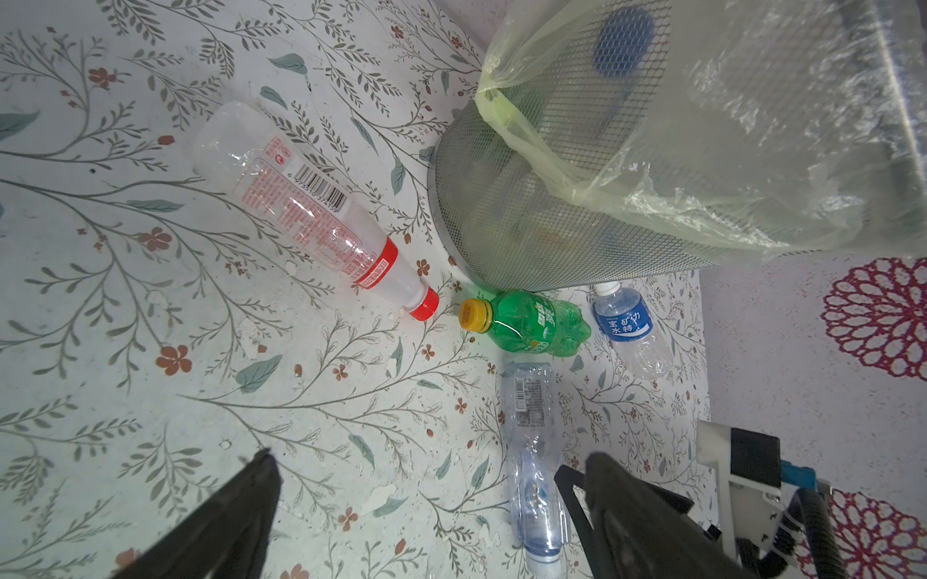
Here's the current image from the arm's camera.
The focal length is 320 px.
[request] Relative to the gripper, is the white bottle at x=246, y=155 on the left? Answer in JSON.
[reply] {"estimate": true}
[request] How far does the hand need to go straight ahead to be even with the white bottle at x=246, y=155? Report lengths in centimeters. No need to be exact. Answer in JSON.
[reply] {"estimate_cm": 15}
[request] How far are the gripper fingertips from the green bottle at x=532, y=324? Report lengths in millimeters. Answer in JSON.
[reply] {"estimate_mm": 243}
